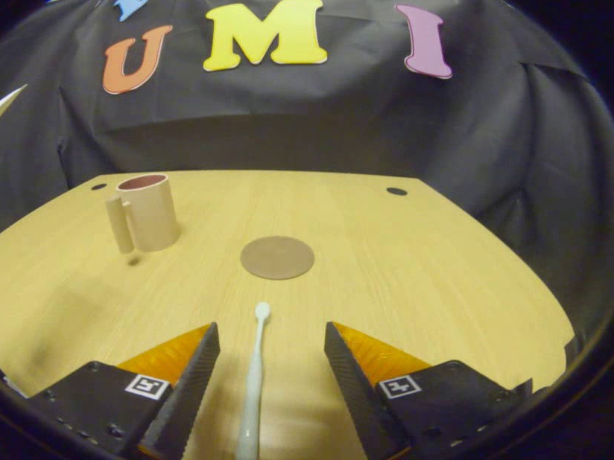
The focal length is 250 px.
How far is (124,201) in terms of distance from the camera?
23.0 centimetres

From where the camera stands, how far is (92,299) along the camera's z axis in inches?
7.06

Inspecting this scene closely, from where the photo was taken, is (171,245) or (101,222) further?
(101,222)

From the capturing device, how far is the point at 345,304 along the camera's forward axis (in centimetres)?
22.9

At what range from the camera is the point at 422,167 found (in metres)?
0.640

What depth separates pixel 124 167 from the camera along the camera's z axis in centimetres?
64.9

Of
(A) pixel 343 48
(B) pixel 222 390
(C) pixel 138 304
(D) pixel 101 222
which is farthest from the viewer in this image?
(A) pixel 343 48

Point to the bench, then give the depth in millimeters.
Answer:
[429,283], 260 millimeters

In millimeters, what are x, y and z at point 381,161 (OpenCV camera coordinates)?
(221, -221, 642)

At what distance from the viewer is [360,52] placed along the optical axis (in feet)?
1.495

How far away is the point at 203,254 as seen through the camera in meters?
0.289

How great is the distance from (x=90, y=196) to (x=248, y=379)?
0.684 metres

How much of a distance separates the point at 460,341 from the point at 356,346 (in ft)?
0.495

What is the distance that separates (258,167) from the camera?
669 millimetres

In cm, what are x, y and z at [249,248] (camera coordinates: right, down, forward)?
(-7.4, 2.9, 30.6)

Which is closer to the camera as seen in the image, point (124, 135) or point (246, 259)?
point (246, 259)

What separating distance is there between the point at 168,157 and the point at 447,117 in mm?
870

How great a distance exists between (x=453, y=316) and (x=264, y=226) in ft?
0.980
